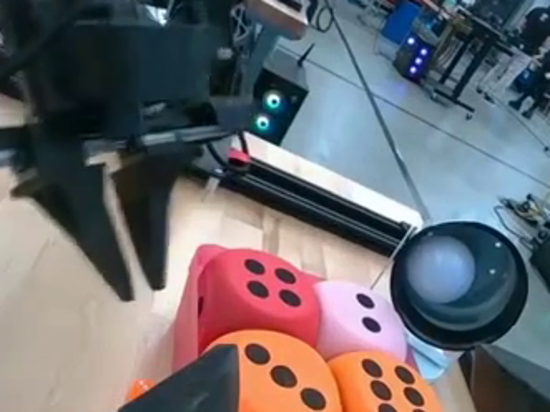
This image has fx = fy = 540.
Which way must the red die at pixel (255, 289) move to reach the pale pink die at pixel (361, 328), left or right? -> right
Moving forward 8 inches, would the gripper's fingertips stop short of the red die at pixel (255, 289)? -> yes
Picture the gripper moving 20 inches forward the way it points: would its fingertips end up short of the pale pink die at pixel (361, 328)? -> no
